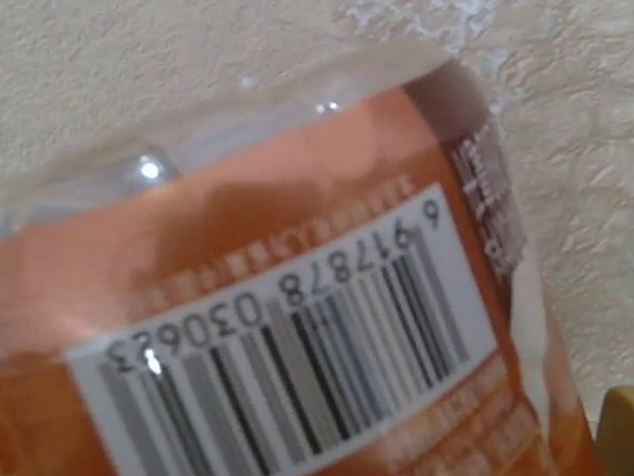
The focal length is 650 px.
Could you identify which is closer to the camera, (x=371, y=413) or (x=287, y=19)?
(x=371, y=413)

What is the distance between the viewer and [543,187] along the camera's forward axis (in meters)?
0.110

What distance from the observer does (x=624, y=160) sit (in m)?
0.111

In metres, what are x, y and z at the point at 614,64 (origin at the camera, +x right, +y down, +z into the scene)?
(0.053, -0.031, 0.110)

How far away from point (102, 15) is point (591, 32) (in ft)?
0.273

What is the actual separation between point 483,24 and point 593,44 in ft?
0.066

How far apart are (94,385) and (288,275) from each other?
0.019m

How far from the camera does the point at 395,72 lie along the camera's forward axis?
0.107 meters

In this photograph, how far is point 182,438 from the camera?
57 mm

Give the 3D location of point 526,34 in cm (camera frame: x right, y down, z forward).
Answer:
(3.6, -3.5, 10.8)

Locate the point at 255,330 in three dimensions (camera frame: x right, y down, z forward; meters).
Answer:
(-0.005, 0.008, 0.055)

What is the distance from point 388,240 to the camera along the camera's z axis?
5.8 cm

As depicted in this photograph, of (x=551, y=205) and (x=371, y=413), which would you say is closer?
(x=371, y=413)

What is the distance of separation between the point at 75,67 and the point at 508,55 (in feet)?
0.236

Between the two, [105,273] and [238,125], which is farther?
[238,125]

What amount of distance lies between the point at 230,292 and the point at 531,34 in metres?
0.080

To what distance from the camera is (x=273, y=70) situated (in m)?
0.106

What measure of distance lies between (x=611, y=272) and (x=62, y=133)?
0.312 feet

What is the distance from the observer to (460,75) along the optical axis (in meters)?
0.107

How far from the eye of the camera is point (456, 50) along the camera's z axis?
0.108 meters

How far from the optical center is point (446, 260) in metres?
0.059
